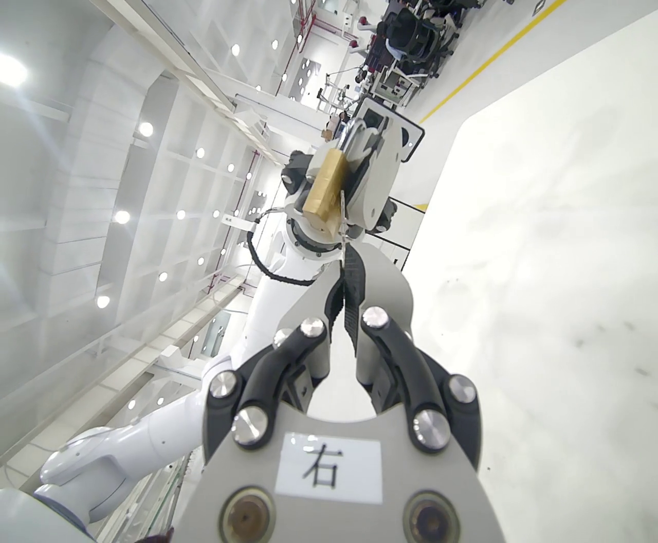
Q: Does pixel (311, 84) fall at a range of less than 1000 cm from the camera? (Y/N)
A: Y.
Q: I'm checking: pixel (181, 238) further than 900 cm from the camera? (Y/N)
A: N.
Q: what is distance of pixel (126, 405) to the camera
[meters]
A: 3.784
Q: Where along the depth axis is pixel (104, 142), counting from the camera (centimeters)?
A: 266.6
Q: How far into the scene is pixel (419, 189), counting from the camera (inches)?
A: 100.8
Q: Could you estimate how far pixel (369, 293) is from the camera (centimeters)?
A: 9.4
